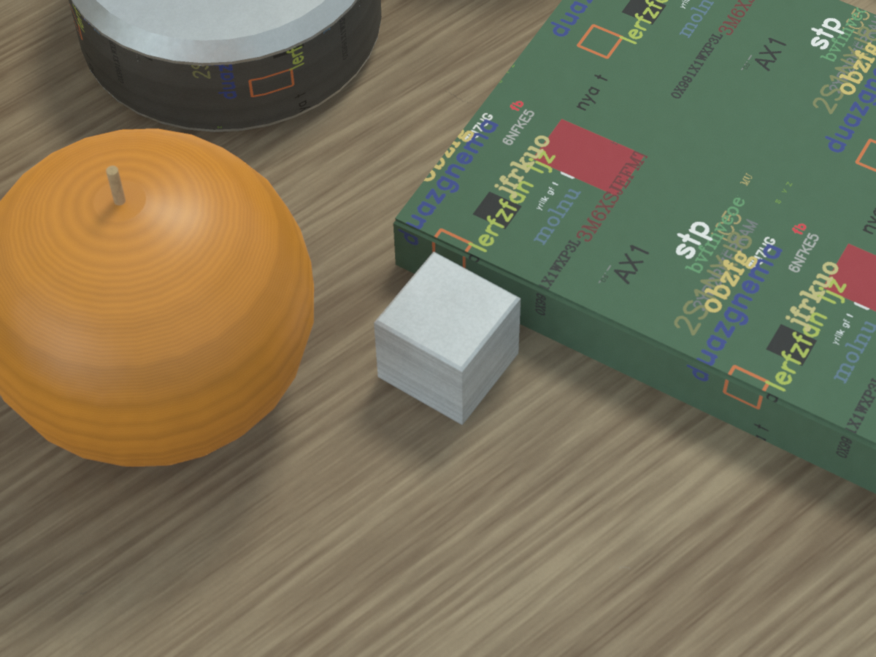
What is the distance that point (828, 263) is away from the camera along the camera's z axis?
1.437ft

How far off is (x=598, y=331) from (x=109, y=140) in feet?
0.408

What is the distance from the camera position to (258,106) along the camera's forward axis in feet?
1.565

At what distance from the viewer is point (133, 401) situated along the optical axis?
1.254ft

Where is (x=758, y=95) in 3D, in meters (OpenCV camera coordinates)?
(0.083, -0.061, 0.469)

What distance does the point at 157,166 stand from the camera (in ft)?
1.283

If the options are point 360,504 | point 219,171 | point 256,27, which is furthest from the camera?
point 256,27

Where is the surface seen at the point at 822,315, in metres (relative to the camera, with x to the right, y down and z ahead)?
(0.092, -0.003, 0.429)

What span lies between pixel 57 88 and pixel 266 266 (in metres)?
0.138

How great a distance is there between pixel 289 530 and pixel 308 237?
3.37 inches

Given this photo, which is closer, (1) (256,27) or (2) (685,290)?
(2) (685,290)

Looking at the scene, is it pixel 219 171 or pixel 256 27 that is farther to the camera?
pixel 256 27

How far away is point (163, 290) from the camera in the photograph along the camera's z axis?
0.377 meters

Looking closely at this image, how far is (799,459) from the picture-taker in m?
0.428

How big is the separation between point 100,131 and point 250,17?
2.23 inches

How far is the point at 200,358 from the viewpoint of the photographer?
0.382 meters

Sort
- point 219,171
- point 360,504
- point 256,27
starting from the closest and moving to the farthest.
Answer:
point 219,171 → point 360,504 → point 256,27

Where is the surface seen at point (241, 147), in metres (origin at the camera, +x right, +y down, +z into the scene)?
(-0.053, -0.049, 0.485)

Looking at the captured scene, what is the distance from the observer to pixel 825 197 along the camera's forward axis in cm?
44.9

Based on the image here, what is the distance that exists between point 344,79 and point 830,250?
140 millimetres

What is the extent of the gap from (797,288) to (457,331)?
0.084m

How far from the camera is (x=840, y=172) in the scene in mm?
454
